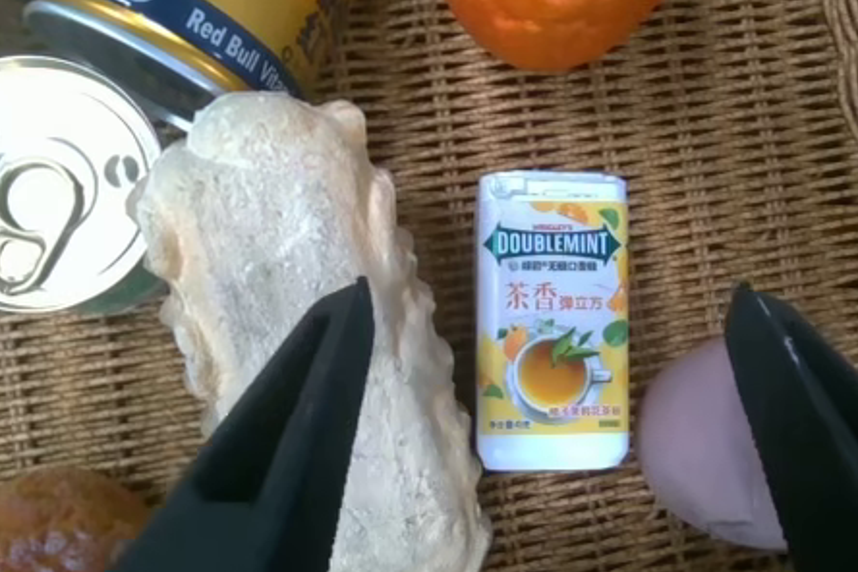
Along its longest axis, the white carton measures 7.9 cm.
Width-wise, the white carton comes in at 4.0 cm.
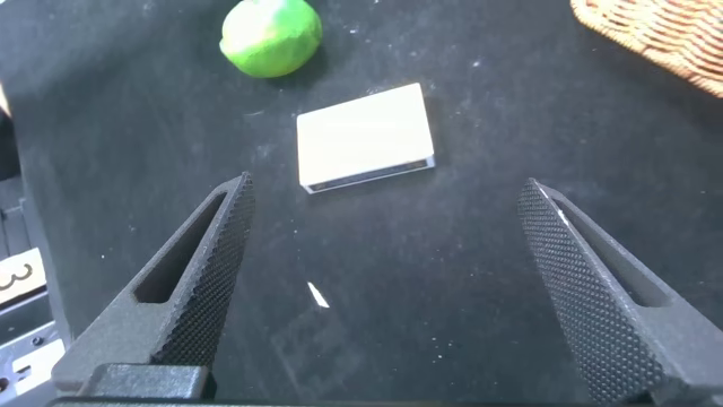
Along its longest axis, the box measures 9.9 cm.
